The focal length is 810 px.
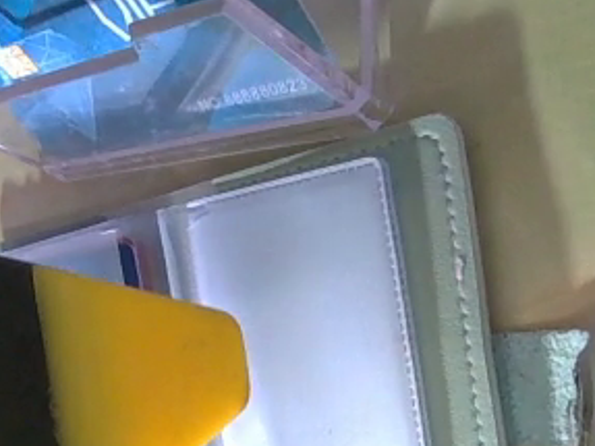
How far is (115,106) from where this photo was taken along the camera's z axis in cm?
17.5

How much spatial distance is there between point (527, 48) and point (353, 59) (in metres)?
0.04

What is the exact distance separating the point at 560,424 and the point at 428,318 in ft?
0.10

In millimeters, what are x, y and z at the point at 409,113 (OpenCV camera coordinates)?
(21, -20, 162)

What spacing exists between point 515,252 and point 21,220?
15.0cm

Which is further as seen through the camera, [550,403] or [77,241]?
[77,241]

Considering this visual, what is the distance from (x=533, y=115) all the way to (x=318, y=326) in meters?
0.06

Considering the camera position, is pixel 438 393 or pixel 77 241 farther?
pixel 77 241

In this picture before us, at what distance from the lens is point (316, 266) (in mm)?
168

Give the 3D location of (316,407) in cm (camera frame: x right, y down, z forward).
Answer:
(0.4, 3.9, 16.8)

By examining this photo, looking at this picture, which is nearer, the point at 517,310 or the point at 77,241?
the point at 517,310

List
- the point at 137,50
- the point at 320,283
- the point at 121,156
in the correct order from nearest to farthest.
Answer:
the point at 137,50, the point at 320,283, the point at 121,156

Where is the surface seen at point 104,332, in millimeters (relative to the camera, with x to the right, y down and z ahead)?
(-24, 14, 100)

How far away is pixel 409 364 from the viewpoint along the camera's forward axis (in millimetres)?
156

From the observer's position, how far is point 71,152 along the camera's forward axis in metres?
0.21

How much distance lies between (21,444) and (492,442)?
8.9cm

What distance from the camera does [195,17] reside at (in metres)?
0.13

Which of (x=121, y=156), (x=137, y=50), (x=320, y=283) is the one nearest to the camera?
(x=137, y=50)

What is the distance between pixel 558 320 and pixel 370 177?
4.3 cm

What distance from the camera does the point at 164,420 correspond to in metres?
0.10

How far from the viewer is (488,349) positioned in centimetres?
14.9

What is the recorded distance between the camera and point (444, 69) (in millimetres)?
158

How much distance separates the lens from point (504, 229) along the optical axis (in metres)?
0.15
